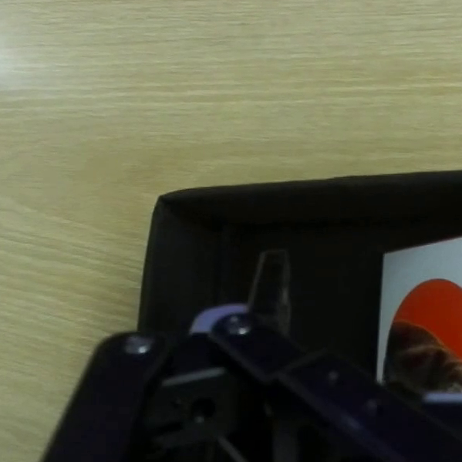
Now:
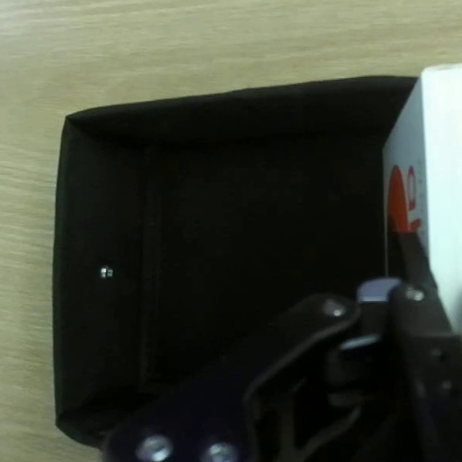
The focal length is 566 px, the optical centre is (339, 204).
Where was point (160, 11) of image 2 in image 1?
[258, 102]
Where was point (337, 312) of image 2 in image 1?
on the gripper
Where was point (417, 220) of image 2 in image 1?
moved
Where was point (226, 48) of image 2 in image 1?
[325, 144]
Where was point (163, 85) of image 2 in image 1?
[256, 177]
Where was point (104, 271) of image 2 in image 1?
hidden
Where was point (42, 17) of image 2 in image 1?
[135, 100]
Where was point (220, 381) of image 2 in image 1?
on the gripper
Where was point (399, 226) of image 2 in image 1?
moved
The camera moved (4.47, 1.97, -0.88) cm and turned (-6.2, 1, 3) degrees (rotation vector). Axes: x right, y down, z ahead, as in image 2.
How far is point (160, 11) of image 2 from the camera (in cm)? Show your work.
Match in image 1: (258, 102)
Lens distortion: small
Corrected for the turn = (258, 102) rotated by (6.2, -1, -3) degrees = (239, 42)
Shift in x = 239 - 160 = 79 px
Pixels from centre = 239 - 339 = -100 px
Depth = (focal length * move right - pixels from centre * move ahead) / shift = (566 * 4.47 - (-100) * (-0.88)) / 79 = (2530.02 - 88) / 79 = 2442.02 / 79 = 30.9 cm
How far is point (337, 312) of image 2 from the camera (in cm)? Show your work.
Match in image 1: it moves with the camera, so can't triangulate
Depth by eye ~ 11.9 cm
